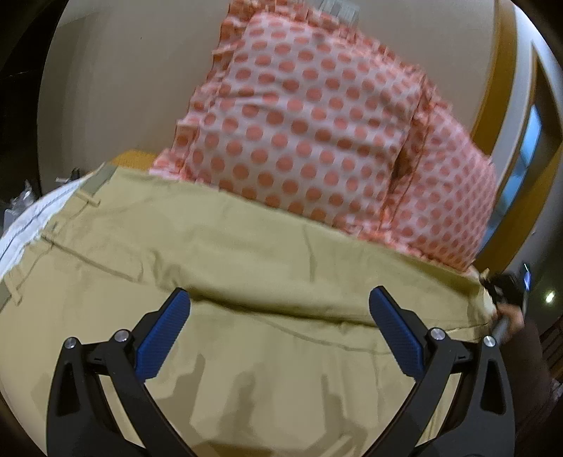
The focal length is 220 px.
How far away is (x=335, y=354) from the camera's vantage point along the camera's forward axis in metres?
0.191

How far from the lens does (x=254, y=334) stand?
0.607 ft

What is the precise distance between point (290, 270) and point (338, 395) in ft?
0.503

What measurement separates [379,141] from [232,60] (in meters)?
0.330

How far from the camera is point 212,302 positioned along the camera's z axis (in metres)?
0.194

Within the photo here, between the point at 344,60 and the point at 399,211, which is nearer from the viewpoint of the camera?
the point at 344,60

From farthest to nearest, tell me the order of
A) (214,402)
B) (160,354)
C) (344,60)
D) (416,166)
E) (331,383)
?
1. (416,166)
2. (344,60)
3. (331,383)
4. (214,402)
5. (160,354)

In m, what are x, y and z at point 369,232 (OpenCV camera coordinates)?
(0.183, 0.005, 0.421)

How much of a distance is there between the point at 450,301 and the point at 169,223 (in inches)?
21.56

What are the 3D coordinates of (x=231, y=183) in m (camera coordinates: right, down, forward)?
(-0.087, -0.084, 0.371)

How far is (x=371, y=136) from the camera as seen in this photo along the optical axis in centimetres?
37.0

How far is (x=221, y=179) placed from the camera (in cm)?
36.9

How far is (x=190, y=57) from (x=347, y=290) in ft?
1.831

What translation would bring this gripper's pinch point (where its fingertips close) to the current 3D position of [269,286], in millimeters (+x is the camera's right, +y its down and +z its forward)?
(-11, 21, 81)

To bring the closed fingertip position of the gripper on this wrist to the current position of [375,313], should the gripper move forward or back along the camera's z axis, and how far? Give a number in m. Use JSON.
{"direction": "back", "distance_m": 0.032}

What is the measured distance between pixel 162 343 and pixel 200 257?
0.163 meters

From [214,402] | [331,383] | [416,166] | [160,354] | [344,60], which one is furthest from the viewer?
[416,166]

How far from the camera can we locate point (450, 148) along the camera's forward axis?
38.5 centimetres

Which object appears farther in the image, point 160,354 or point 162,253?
point 162,253

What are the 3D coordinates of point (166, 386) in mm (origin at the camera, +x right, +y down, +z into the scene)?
(-87, 119, 116)

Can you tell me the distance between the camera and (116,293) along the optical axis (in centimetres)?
14.8

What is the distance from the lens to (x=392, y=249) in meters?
0.419

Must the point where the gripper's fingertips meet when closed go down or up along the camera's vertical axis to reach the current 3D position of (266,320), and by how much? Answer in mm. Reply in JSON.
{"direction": "down", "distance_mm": 54}

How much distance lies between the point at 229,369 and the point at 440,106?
700 mm

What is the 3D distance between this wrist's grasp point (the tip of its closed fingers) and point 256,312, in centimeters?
9.0

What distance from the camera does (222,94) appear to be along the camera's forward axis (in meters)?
0.323

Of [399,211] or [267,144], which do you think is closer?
[267,144]
